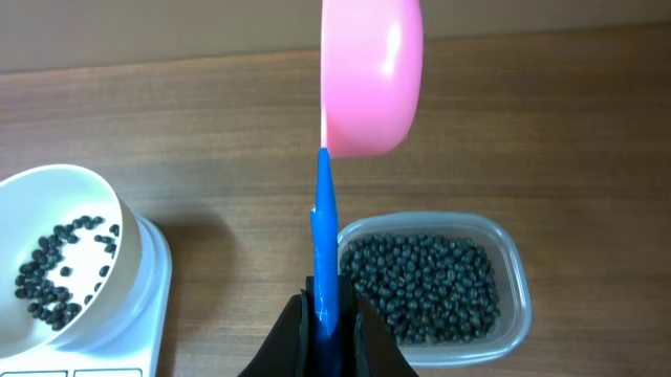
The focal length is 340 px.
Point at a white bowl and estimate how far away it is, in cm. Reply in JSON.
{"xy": [52, 194], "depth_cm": 33.6}
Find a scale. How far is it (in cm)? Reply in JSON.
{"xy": [117, 351], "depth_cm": 31.9}
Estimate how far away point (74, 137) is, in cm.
46.3
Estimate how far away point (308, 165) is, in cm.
41.5
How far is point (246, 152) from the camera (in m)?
0.43
